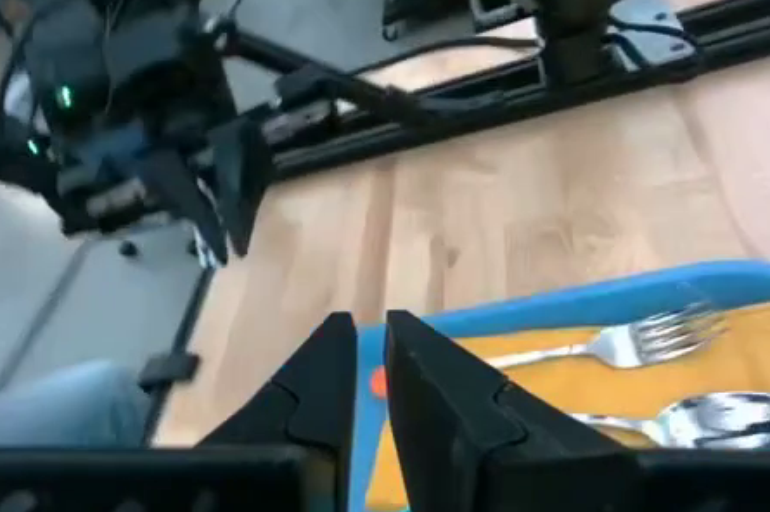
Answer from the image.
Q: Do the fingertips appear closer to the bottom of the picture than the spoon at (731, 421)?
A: no
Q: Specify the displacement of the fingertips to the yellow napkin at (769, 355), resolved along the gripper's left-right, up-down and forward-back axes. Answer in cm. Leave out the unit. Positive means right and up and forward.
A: (+21.2, -9.4, +13.8)
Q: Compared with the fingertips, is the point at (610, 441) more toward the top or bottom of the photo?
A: bottom
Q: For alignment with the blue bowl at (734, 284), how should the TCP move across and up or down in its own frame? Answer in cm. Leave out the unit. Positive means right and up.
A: (+22.1, -7.6)
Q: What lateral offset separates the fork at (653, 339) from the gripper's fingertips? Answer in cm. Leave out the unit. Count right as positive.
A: +17.7
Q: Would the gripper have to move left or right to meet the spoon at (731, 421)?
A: right
